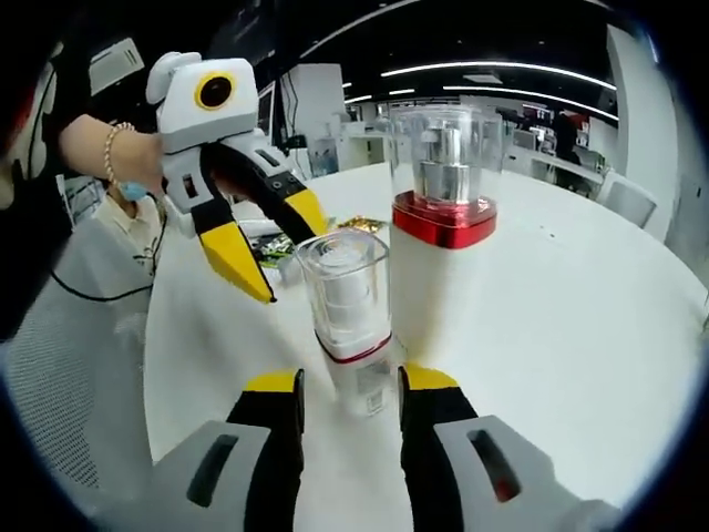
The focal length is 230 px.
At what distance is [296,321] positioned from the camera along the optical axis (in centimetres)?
22.1

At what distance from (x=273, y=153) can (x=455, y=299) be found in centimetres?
15.4

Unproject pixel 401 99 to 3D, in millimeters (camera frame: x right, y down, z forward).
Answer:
(1247, -4132, 4620)

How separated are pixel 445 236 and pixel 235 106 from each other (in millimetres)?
161

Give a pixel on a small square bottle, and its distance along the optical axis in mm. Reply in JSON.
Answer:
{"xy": [349, 321], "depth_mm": 77}

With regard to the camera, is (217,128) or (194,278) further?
(194,278)

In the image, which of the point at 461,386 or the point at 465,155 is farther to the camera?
the point at 461,386

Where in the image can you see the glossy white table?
(575, 333)

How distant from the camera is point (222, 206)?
118 mm

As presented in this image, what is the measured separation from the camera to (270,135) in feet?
2.211

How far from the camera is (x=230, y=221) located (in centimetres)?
11.6

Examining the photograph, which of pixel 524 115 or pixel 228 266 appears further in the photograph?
pixel 524 115

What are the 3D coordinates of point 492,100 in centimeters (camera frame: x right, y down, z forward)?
(338.9, -398.8, 378.3)

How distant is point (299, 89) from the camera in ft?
11.349

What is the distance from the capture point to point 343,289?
0.232 ft

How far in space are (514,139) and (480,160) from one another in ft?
13.906

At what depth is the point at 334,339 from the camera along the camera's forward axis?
80 millimetres

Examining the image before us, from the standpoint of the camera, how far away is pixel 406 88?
4393mm

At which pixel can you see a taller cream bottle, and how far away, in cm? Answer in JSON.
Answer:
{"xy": [443, 255], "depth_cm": 7.8}
